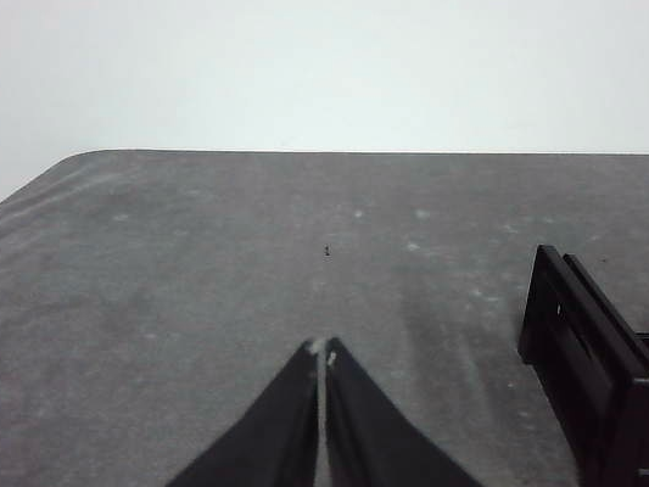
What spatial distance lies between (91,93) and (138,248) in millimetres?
328

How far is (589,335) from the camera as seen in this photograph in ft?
0.869

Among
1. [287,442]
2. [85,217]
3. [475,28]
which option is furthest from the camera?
[475,28]

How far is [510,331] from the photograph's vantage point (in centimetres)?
38.5

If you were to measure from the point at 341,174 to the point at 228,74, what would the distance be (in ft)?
0.657

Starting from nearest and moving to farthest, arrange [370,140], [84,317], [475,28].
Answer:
[84,317]
[475,28]
[370,140]

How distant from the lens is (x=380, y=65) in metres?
0.694

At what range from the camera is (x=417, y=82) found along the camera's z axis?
70.2 cm

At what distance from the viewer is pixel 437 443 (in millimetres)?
297

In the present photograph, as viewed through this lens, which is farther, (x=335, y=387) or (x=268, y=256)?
(x=268, y=256)

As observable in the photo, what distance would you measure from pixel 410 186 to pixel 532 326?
0.307m

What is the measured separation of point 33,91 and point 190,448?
0.607m

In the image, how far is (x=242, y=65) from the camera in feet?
2.295

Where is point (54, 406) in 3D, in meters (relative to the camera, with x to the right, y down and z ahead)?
(-0.156, 0.094, 0.324)

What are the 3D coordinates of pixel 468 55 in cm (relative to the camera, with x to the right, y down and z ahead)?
(17.9, -23.5, 68.6)

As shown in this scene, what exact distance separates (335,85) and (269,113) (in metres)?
0.094

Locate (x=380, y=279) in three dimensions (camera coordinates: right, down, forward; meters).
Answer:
(0.045, 0.029, 0.449)

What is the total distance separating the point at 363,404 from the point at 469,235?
448 millimetres

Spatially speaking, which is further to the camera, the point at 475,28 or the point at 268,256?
the point at 475,28

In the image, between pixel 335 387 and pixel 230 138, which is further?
pixel 230 138

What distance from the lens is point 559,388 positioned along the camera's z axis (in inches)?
12.25

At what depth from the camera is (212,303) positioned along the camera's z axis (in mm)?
419

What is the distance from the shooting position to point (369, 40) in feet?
2.238
